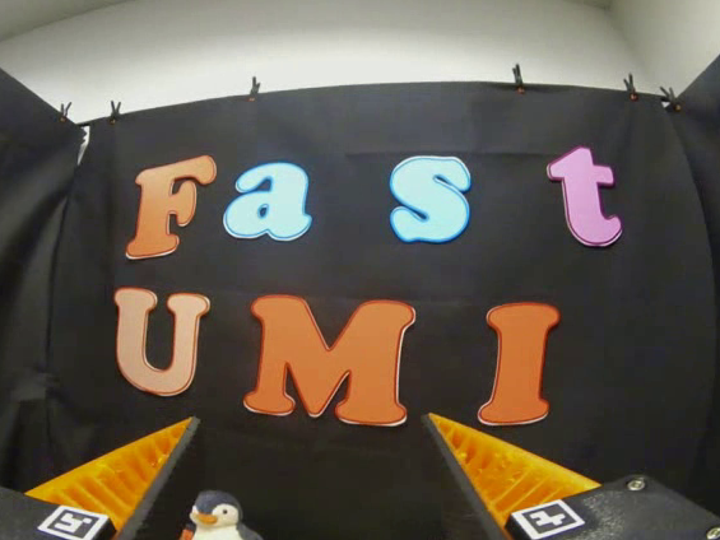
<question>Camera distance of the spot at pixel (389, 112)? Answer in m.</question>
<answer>Somewhere near 1.165 m.</answer>
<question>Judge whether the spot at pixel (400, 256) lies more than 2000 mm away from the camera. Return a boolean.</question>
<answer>false</answer>
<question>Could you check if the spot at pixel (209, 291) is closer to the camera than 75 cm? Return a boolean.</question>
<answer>false</answer>
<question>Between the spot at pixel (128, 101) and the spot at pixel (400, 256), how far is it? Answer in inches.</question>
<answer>They're about 62.2 in apart.</answer>
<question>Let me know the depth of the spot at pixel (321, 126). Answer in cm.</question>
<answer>I'd say 118.3 cm.</answer>
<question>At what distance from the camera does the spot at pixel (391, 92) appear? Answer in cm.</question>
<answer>Maybe 119.3 cm.</answer>
